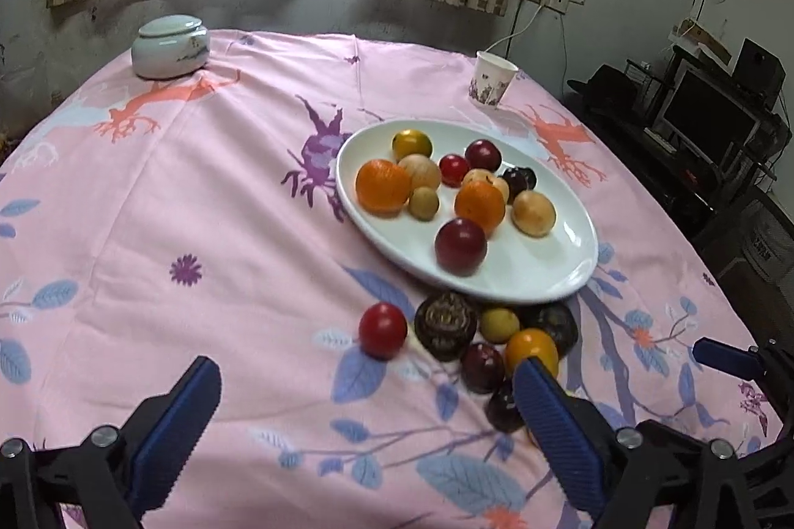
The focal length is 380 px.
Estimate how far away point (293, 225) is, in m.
0.294
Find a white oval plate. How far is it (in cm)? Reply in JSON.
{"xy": [523, 269], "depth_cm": 30.3}
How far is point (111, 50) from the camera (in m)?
0.934
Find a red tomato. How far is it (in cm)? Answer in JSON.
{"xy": [381, 324], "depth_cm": 21.9}
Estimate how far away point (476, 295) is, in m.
0.238
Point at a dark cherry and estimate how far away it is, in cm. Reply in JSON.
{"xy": [482, 366], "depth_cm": 20.9}
